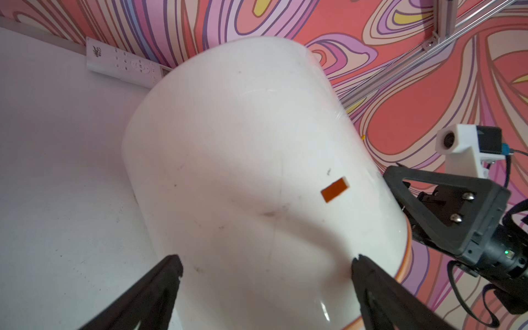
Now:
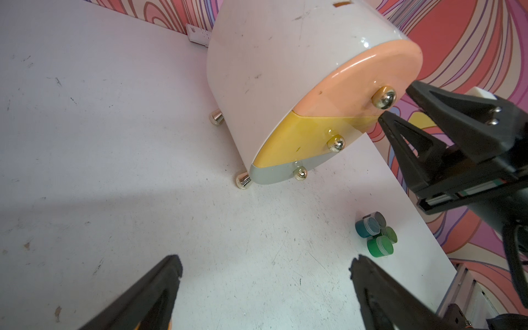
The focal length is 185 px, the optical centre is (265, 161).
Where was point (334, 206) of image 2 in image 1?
out of view
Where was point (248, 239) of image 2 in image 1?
out of view
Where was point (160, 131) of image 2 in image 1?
out of view
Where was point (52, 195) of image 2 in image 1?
out of view
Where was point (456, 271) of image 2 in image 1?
out of view
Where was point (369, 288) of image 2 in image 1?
on the gripper
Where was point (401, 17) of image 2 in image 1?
[381, 81]
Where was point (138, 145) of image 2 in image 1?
out of view
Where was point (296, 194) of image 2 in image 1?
out of view
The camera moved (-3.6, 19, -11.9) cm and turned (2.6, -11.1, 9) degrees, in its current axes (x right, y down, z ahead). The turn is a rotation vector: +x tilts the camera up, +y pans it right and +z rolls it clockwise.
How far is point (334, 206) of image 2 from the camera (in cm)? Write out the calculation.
In image 1: out of view, so can't triangulate
Depth ≈ 39.4 cm
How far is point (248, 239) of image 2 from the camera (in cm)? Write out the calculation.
In image 1: out of view, so can't triangulate
Depth ≈ 26.5 cm
